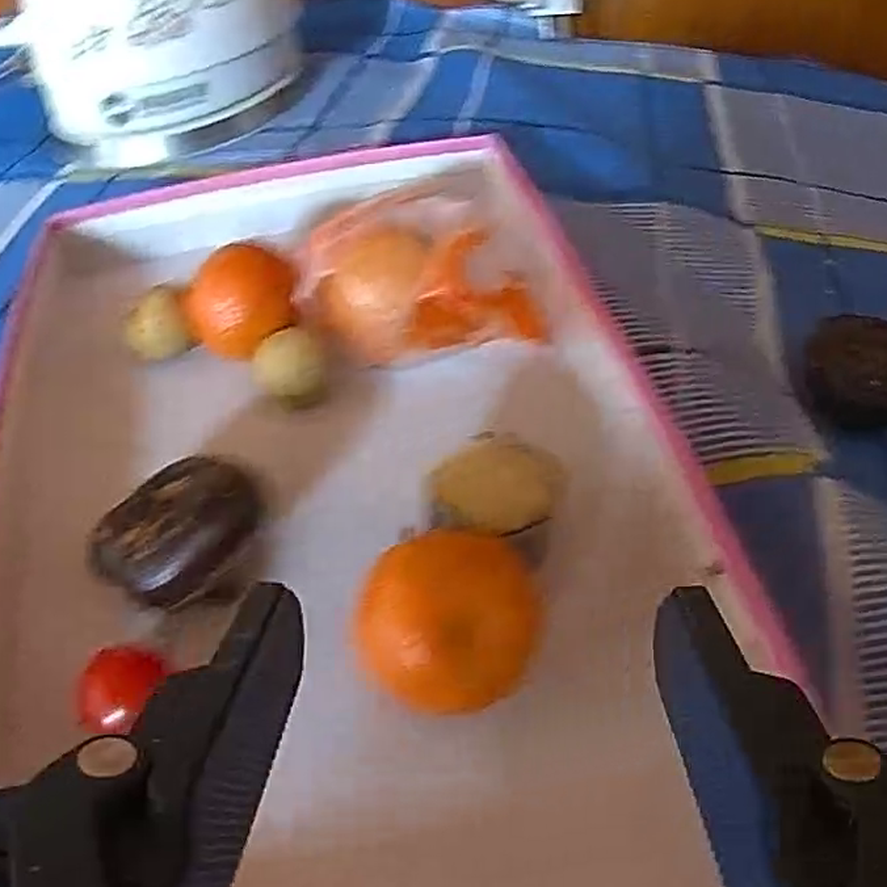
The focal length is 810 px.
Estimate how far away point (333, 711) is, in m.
0.182
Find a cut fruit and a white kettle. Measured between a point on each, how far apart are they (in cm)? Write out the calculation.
Cut fruit: pixel (499, 491), depth ≈ 19.8 cm
White kettle: pixel (168, 12), depth ≈ 33.2 cm
Difference across the image ≈ 25.3 cm
Depth difference = 33.2 − 19.8 = 13.4 cm
Straight-line distance = √(difference across the image² + depth difference²) = √(25.3² + 13.4²) = 28.6 cm
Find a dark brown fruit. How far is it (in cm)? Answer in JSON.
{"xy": [176, 530], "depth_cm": 18.2}
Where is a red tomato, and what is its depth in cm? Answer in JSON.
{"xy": [122, 684], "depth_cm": 16.2}
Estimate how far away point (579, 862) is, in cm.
15.6
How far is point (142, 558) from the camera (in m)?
0.180
